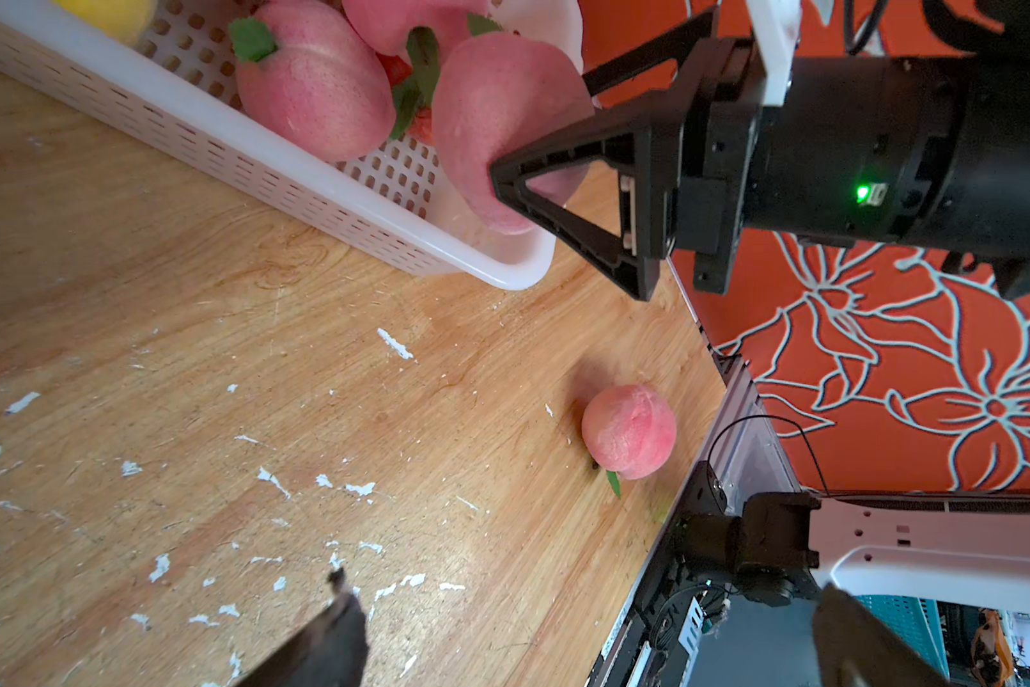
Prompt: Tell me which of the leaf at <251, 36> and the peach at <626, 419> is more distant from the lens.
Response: peach

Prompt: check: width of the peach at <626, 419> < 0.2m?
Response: Yes

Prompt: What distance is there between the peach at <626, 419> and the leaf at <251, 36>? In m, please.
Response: 0.309

